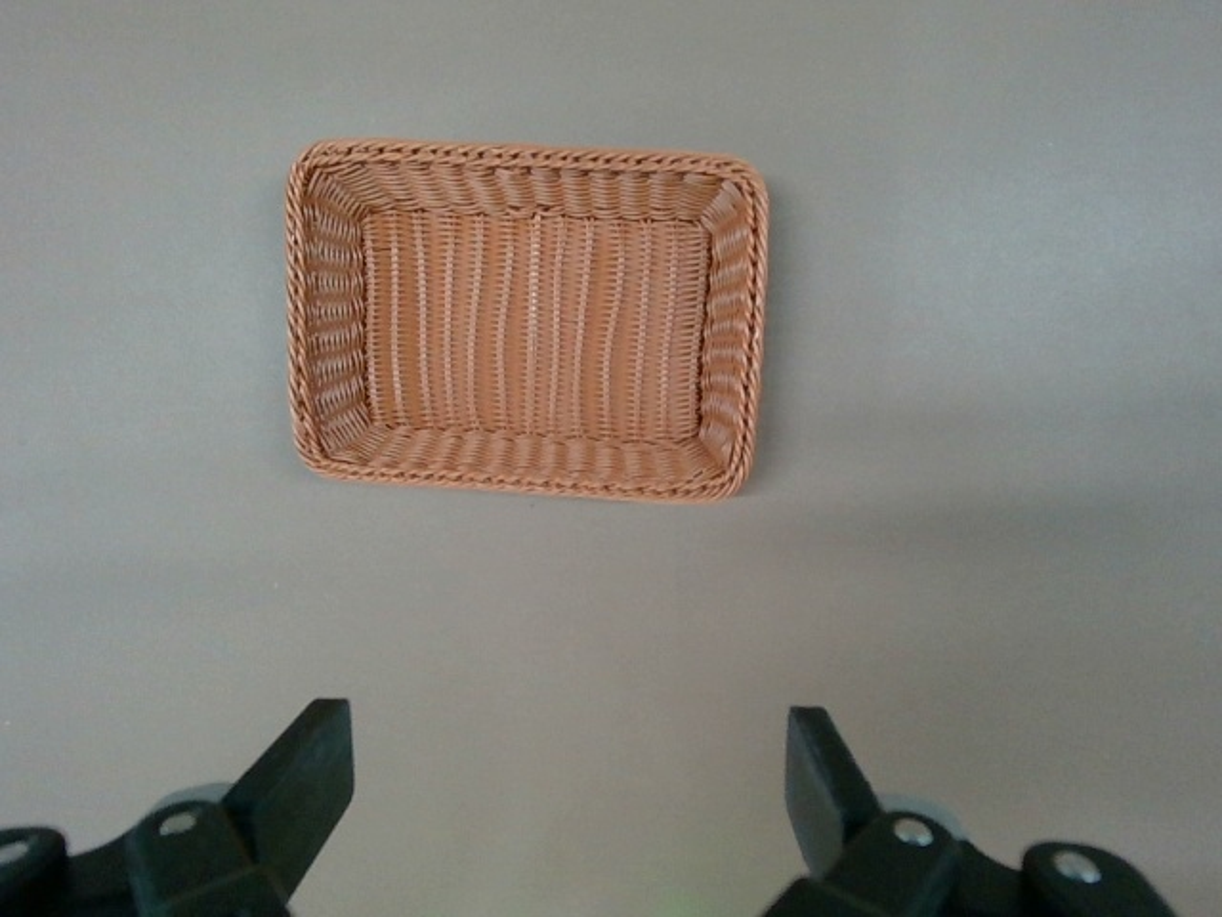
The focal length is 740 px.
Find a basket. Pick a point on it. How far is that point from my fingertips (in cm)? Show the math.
Where the fingertips would meet: at (570, 746), depth ≈ 16.4 cm
Basket: at (520, 316), depth ≈ 58.8 cm
Forward = object depth - fingertip depth = 58.8 - 16.4 = 42.4 cm
Right of the fingertips ≈ -6.6 cm
Down from the fingertips ≈ -18.2 cm
Total distance = √(forward² + right² + down²) = √(42.4² + (-6.6)² + (-18.2)²) = 46.6 cm
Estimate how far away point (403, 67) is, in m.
0.564
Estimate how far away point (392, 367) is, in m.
0.600
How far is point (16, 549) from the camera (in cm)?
63.5
